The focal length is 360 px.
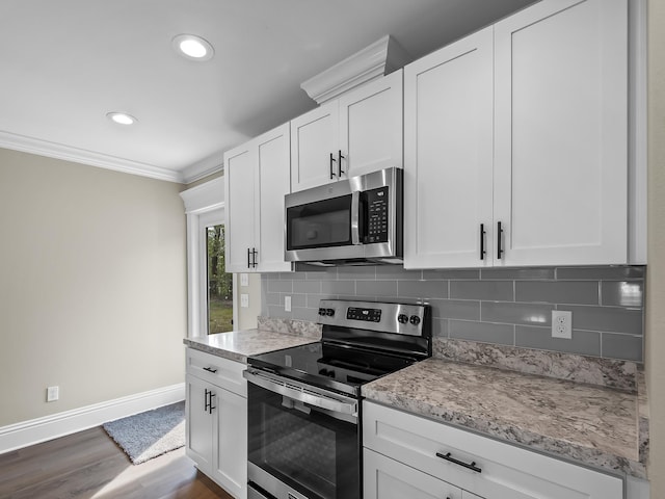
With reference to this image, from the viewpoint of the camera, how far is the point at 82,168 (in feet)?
10.8

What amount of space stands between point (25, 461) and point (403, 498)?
2.99 metres

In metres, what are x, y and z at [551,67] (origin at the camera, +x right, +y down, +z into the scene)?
(0.75, -0.62, 1.22)

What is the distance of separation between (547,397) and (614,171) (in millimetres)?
770

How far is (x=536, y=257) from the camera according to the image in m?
1.24

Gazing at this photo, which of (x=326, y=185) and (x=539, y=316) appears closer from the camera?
(x=539, y=316)

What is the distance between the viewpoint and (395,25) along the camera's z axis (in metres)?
1.63

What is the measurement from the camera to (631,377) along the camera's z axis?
50.8 inches

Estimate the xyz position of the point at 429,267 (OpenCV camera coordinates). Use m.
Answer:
(0.42, 0.08, 1.53)

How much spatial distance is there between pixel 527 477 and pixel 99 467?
2856 mm

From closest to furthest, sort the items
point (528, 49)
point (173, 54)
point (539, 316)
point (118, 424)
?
point (528, 49) → point (539, 316) → point (173, 54) → point (118, 424)

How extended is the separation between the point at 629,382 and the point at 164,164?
12.9 feet

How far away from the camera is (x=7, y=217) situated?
2877 mm

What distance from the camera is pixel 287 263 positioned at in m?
2.18

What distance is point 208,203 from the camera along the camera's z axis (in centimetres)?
365

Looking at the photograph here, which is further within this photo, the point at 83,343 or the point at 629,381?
the point at 83,343

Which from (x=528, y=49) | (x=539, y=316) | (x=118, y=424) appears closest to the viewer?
(x=528, y=49)

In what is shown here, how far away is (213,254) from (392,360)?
2.74 m

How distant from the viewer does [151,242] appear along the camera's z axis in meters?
3.74

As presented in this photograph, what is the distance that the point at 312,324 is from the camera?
2475 millimetres

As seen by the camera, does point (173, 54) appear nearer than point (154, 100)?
Yes

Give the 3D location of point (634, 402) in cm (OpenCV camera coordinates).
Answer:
(99, 50, 117)

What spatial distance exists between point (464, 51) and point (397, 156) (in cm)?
48
